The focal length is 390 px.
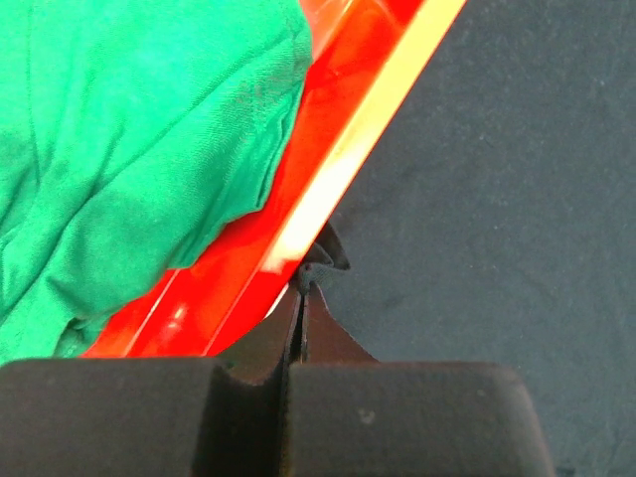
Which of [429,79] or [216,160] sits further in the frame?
[429,79]

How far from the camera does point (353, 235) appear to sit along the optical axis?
231 mm

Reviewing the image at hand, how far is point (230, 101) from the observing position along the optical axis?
0.581 feet

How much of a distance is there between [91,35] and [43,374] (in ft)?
0.553

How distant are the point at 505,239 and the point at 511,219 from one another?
1.5 centimetres

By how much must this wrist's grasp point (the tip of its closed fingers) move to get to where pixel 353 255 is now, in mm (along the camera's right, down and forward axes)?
(26, -11, 85)

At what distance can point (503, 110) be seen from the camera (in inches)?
10.00

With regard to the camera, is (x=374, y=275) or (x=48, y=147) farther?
(x=374, y=275)

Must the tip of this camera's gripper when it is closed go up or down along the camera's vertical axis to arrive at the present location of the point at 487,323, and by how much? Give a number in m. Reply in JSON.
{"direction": "down", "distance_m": 0.041}

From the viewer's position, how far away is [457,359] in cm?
28.4

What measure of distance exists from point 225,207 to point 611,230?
0.319 m

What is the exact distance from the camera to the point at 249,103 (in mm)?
185

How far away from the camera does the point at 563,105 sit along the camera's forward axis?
27.3 centimetres

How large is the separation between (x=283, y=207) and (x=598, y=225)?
29.2 centimetres

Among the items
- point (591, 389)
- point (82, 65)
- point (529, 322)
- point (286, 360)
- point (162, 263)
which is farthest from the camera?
point (591, 389)

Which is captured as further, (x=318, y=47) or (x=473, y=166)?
(x=473, y=166)

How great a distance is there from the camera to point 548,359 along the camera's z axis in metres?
0.325

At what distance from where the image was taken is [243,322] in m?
0.132

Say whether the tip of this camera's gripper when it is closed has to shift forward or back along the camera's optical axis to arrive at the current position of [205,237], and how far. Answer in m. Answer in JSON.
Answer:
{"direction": "forward", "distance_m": 0.028}

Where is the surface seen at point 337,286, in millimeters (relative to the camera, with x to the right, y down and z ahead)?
(10, 26, 234)

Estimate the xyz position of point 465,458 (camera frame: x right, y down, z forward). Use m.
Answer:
(0.011, 0.016, 0.028)

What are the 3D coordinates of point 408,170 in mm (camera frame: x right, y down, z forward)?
(54, -44, 236)

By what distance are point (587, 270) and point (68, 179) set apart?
36.8 cm

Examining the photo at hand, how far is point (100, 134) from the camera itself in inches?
6.44

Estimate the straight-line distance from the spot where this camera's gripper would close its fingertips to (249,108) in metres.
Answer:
0.095

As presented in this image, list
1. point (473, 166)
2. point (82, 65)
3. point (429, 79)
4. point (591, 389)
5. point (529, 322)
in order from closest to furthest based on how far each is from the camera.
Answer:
point (82, 65) < point (429, 79) < point (473, 166) < point (529, 322) < point (591, 389)

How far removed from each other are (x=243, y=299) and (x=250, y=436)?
78 mm
